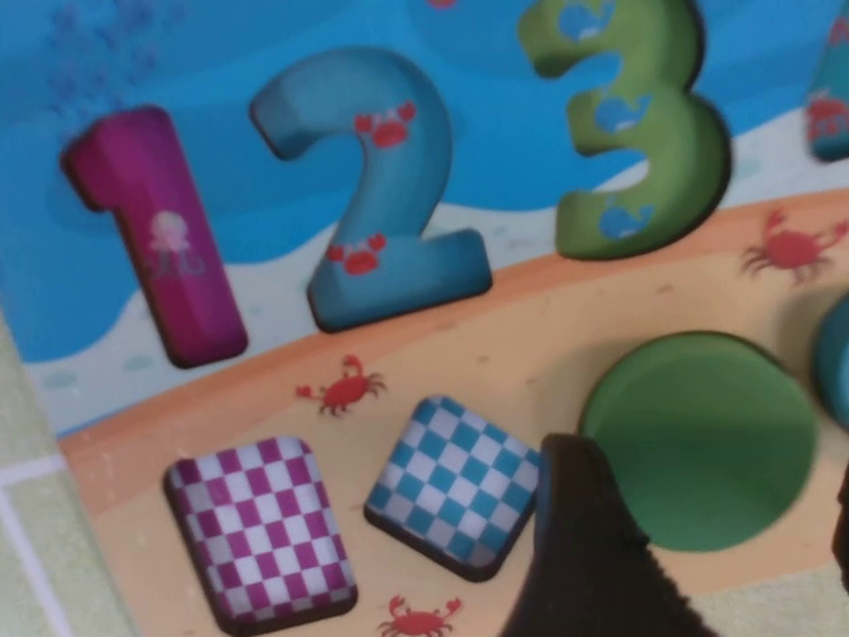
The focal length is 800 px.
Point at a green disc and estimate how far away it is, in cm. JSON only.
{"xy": [702, 442], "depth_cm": 11.6}
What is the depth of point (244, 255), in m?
0.118
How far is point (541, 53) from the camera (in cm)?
11.1
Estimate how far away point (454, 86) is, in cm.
11.2
